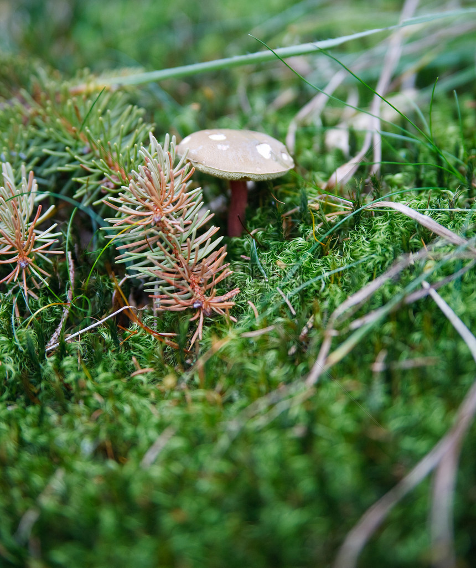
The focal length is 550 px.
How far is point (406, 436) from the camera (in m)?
0.175
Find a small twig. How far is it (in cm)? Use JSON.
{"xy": [93, 326], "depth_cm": 22.5}
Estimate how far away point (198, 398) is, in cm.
19.7
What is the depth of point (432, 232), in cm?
22.4
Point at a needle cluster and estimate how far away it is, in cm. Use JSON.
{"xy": [171, 237], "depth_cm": 21.8}
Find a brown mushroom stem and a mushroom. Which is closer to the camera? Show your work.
Brown mushroom stem: at (237, 206), depth ≈ 25.4 cm
Mushroom: at (237, 162), depth ≈ 22.9 cm
Compare the depths: 22.9 < 25.4
Answer: mushroom
